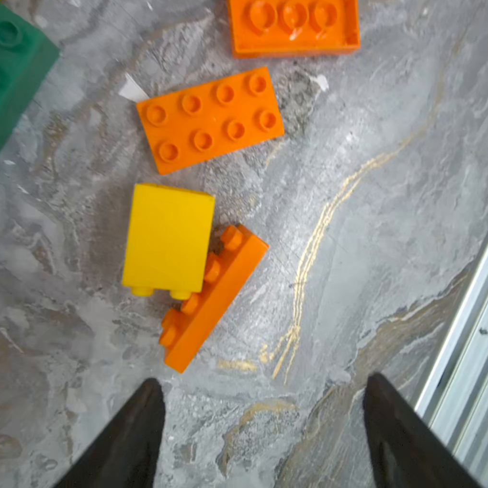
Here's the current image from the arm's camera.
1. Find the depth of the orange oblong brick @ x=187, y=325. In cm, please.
Approximately 13.8 cm.
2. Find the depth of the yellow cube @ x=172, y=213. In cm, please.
Approximately 13.0 cm.
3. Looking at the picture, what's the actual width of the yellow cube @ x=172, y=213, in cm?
Probably around 3.2 cm.
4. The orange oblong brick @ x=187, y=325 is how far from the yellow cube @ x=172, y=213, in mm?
The distance is about 45 mm.
